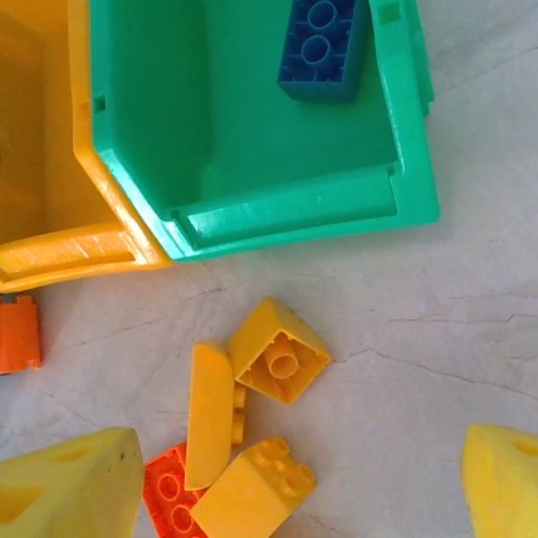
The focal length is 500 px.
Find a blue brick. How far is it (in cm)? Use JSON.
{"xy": [329, 18], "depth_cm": 22.3}
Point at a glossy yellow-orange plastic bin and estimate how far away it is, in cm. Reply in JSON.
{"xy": [28, 216], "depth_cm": 28.8}
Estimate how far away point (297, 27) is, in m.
0.223
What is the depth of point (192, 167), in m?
0.234
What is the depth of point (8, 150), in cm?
28.1
